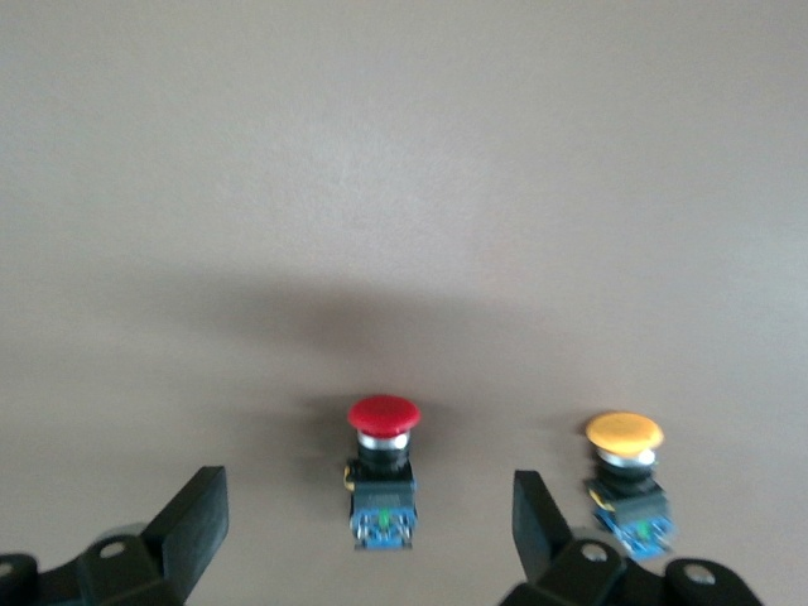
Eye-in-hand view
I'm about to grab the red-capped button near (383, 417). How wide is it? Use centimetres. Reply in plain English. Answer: Side to side, the width of the red-capped button near (383, 417) is about 4 cm.
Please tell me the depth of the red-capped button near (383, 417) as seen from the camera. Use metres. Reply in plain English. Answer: Along the camera's viewing axis, the red-capped button near (383, 417) is 0.26 m out.
